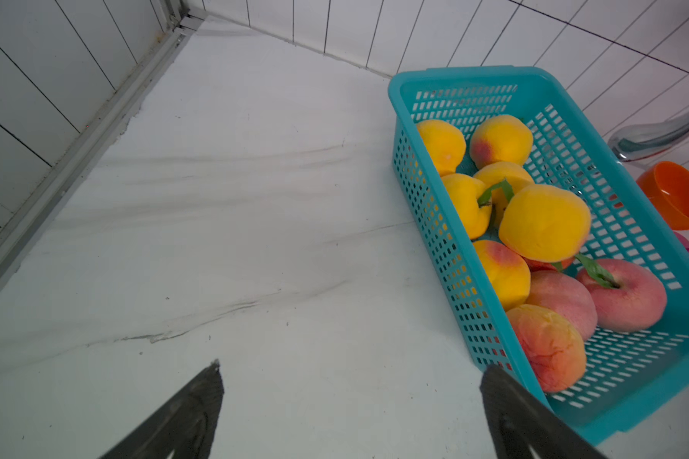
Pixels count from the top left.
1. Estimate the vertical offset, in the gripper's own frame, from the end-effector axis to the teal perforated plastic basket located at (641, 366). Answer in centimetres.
You'd move 11.4 centimetres down.
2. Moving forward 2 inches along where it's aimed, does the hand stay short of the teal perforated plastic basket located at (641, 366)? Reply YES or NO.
YES.
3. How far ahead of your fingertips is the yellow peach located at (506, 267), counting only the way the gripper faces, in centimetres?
Approximately 15.0 centimetres.
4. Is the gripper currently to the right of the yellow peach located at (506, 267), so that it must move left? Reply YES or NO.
NO.
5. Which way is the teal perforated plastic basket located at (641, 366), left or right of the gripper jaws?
That's right.
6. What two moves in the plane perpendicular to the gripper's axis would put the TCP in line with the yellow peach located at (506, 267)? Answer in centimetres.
Shift 16.2 centimetres right and 5.8 centimetres down.
